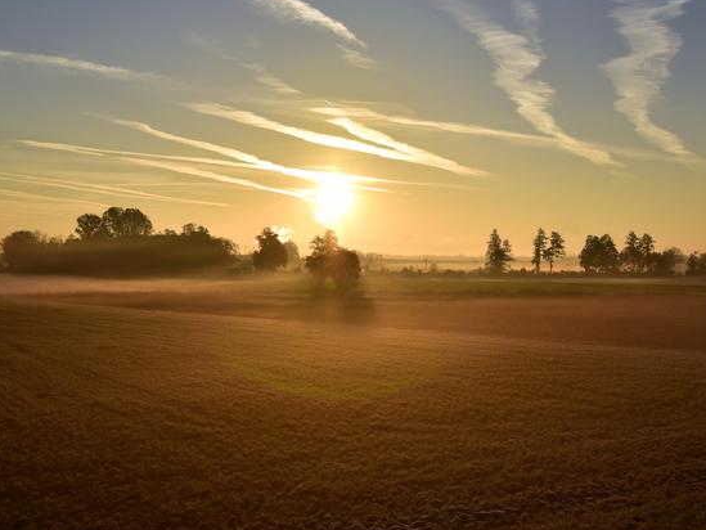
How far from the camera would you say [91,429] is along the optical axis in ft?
63.4

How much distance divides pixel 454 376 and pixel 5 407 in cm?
1930

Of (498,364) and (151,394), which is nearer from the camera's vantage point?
(151,394)

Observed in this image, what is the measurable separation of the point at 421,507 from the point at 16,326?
4034 cm

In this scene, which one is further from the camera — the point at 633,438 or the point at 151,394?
the point at 151,394

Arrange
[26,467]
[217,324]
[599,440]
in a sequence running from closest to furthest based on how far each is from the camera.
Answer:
[26,467] < [599,440] < [217,324]

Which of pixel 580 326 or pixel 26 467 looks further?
pixel 580 326

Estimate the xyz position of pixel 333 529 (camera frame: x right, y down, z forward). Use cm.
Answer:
(-44, 580, 1301)

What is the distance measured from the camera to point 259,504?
1407cm

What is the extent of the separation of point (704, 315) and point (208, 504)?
6680cm

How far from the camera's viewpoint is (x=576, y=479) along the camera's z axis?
52.6ft

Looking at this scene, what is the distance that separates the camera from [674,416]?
22.2m

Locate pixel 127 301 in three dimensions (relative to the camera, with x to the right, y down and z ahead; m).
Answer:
(-29.52, 4.84, 75.41)

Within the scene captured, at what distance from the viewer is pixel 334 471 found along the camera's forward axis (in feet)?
53.4

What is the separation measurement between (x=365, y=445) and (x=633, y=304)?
73586 mm

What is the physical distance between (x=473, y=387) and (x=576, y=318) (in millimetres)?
39979

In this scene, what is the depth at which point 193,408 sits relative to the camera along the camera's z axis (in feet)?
72.6

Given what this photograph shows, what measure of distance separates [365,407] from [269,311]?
43368 mm

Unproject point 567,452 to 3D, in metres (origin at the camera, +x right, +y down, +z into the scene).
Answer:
(6.45, 5.64, 18.14)

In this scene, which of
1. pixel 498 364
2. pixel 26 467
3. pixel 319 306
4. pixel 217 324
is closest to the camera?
pixel 26 467

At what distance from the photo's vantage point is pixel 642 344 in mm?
43243

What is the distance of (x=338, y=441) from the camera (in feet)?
61.8

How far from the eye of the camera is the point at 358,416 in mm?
21791
